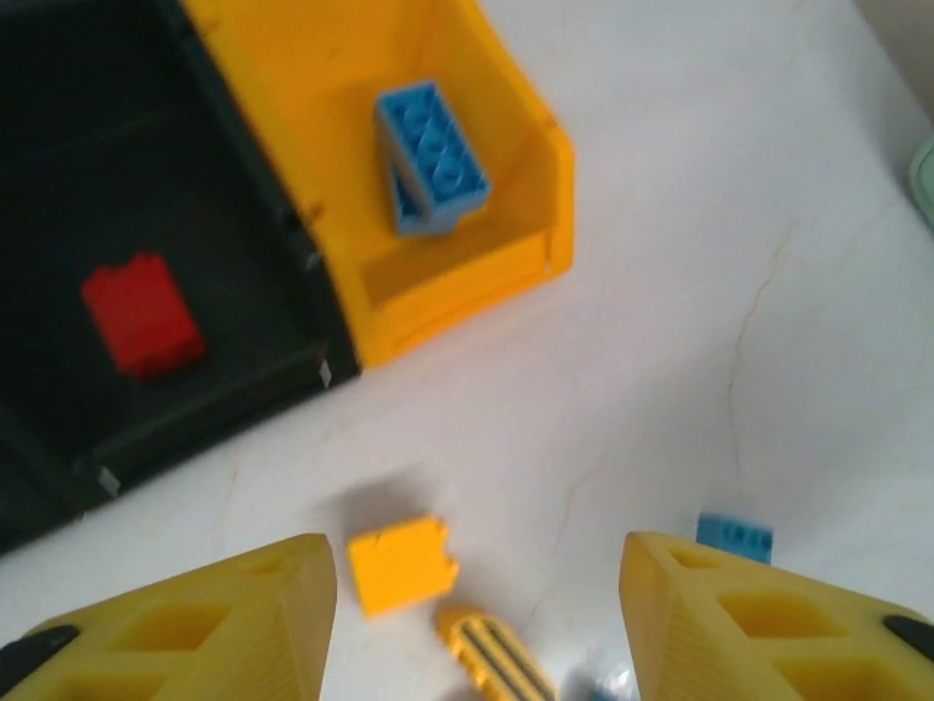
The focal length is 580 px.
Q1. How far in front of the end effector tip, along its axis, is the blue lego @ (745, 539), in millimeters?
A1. 153

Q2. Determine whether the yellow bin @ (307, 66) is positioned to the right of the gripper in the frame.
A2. no

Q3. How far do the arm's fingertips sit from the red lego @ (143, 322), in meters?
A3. 0.199

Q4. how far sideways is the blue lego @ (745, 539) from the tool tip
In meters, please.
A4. right by 0.139

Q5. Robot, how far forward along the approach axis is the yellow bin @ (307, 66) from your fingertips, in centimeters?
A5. 26.9

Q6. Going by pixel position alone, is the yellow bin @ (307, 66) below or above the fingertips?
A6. above

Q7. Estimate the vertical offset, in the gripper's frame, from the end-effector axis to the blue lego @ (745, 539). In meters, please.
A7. down by 0.142

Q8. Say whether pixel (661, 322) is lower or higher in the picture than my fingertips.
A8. higher

